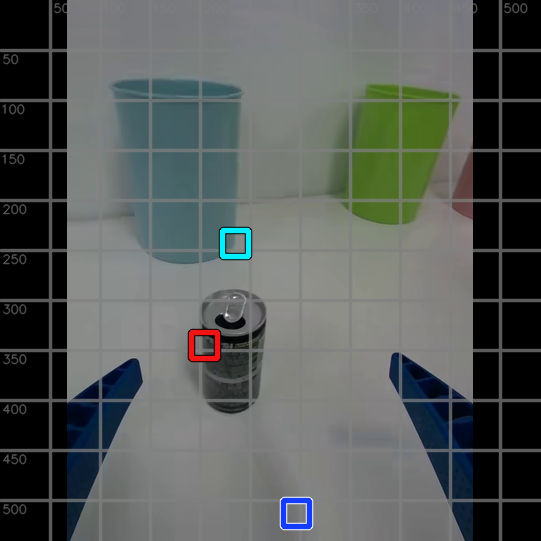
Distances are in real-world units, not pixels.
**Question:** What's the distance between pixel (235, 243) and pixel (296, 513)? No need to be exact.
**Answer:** 39cm

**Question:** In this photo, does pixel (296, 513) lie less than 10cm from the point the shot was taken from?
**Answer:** no

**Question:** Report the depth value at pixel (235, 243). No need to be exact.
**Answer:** 54cm

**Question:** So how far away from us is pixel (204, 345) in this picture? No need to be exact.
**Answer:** 25cm

